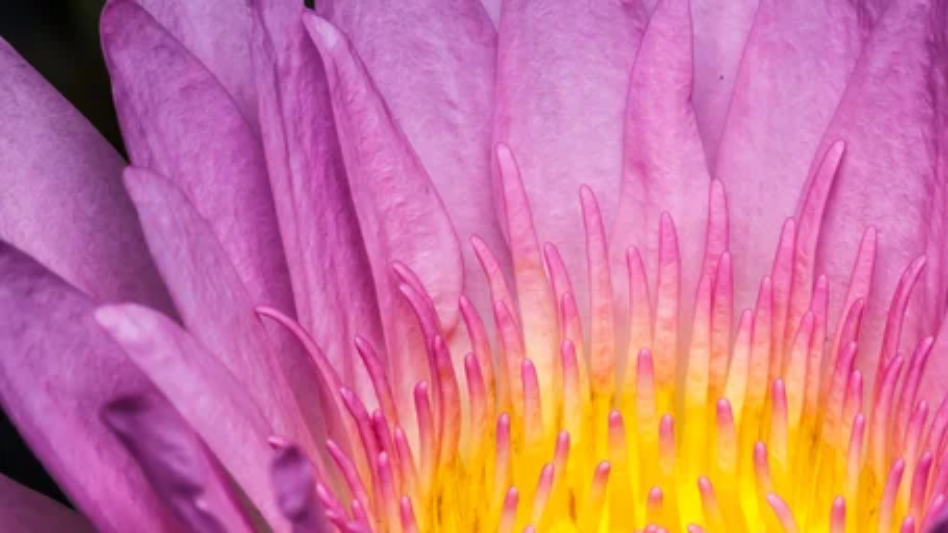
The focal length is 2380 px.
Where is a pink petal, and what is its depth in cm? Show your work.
Pixel: (388, 192)
Edges: (309, 13), (446, 330)
Apparent size = sqrt((446 - 309)**2 + (330 - 13)**2) = 345 px
Physical size ~ 2.4 cm
Depth = focal length * physical size / apparent size = 2380 * 2.4 / 345 = 16.6 cm
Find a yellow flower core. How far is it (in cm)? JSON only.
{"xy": [657, 465], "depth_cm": 18.1}
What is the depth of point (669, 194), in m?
0.172
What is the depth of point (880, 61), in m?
0.161
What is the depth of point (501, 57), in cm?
17.0
